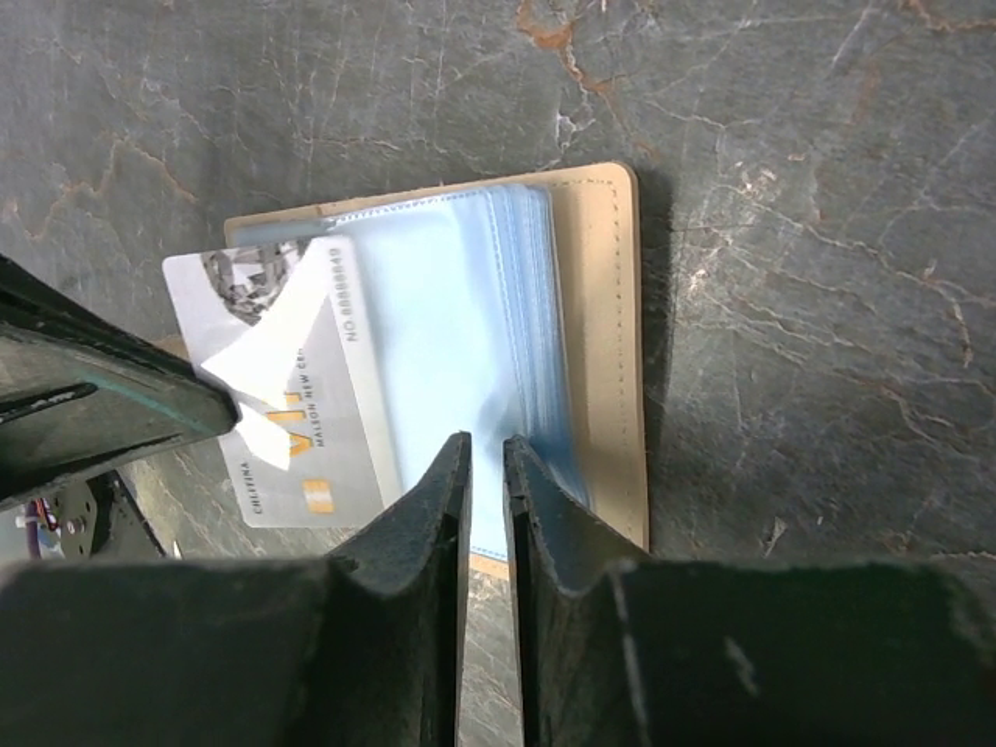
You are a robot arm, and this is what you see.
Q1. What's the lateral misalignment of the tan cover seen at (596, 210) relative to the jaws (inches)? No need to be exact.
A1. 1 to the right

